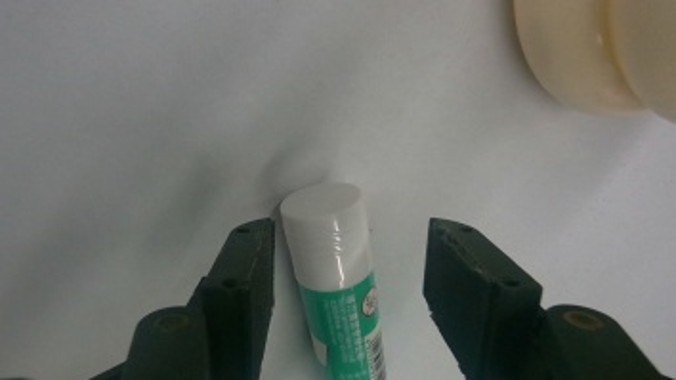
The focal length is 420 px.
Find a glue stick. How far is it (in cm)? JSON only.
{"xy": [323, 211], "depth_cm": 12.3}
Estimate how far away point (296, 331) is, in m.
0.159
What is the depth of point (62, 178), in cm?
11.0
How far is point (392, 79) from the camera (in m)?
0.135
